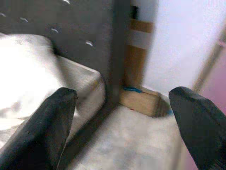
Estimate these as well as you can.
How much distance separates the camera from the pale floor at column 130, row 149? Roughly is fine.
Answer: Close to 36 inches.
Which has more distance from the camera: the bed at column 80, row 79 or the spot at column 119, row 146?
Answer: The spot at column 119, row 146 is farther.
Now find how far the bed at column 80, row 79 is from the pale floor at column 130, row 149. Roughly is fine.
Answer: I get 21 inches.
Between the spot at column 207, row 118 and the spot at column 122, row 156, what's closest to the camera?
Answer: The spot at column 207, row 118 is closer to the camera.
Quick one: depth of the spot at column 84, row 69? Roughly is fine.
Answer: It's roughly 33 inches from the lens.
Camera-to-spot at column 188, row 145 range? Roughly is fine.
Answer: The depth is 3 inches.
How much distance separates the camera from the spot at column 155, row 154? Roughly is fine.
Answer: It's about 34 inches away.
